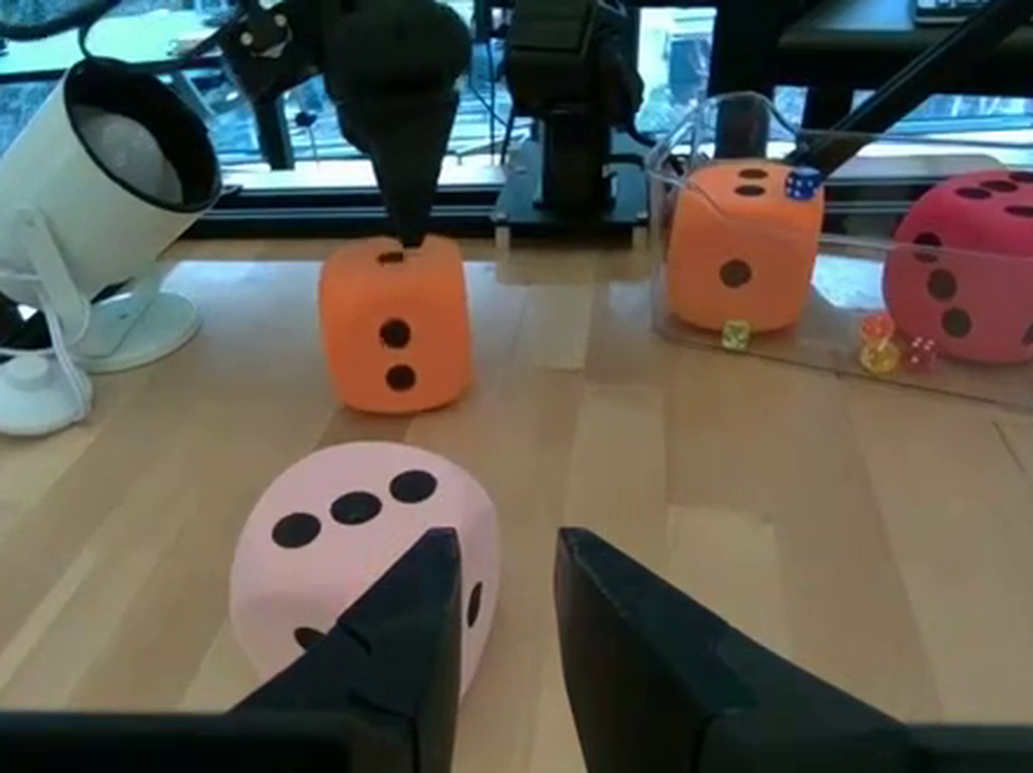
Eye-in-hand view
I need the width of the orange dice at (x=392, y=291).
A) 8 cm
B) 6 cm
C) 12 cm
A
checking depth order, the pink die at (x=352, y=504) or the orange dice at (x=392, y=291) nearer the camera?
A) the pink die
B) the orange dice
A
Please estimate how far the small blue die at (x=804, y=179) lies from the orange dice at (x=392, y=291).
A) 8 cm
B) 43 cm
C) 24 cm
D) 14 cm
C
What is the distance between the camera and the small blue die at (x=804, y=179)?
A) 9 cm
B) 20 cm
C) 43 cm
C
